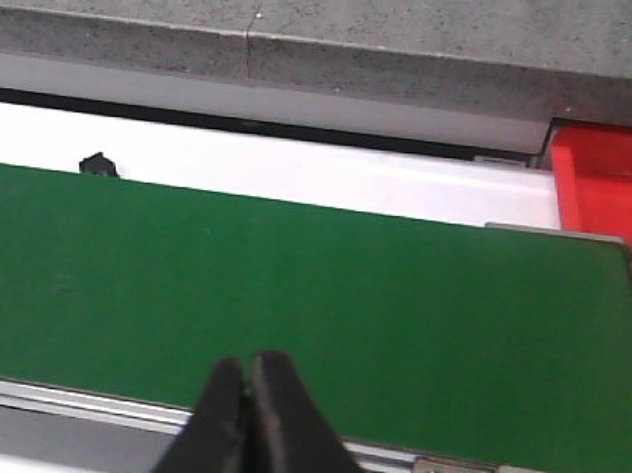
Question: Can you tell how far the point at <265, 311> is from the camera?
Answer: 14.8 inches.

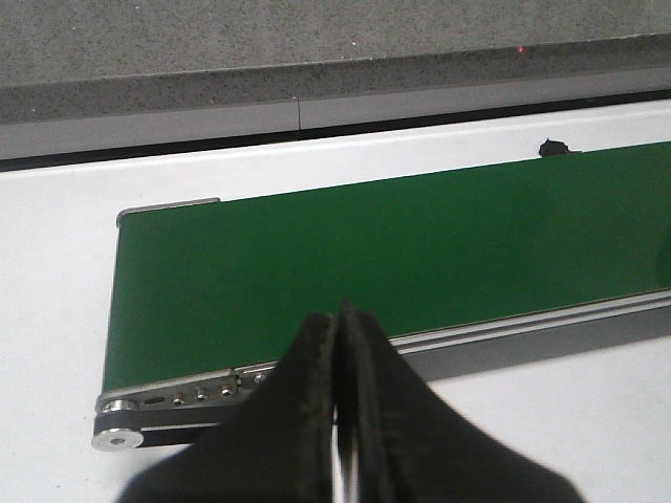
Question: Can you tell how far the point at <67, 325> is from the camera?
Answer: 16.2 inches.

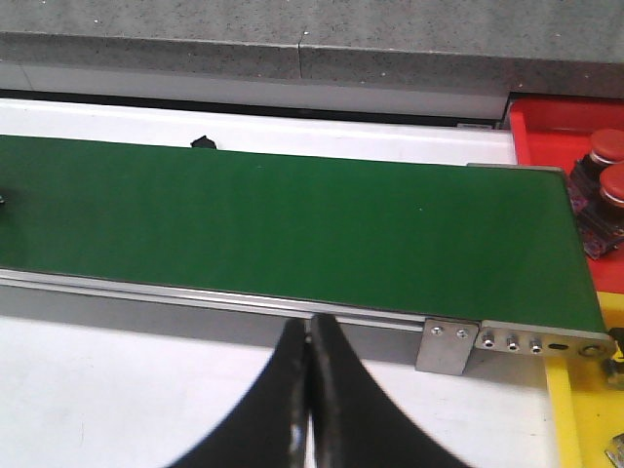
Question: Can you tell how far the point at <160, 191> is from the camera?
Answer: 15.4 inches.

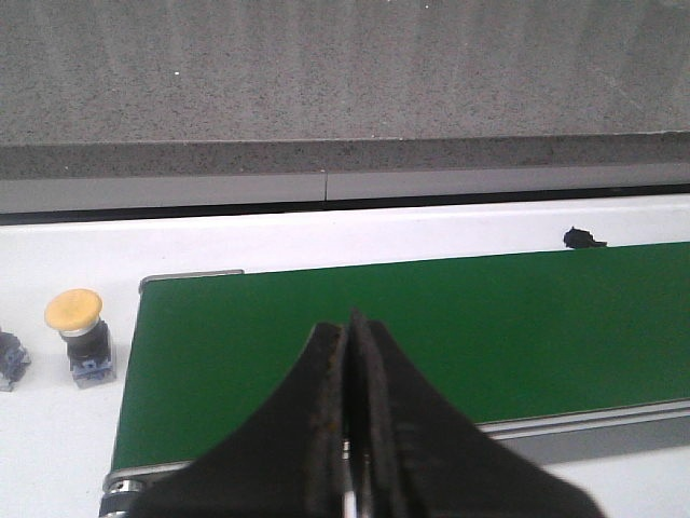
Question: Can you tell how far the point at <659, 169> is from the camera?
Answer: 25.4 inches.

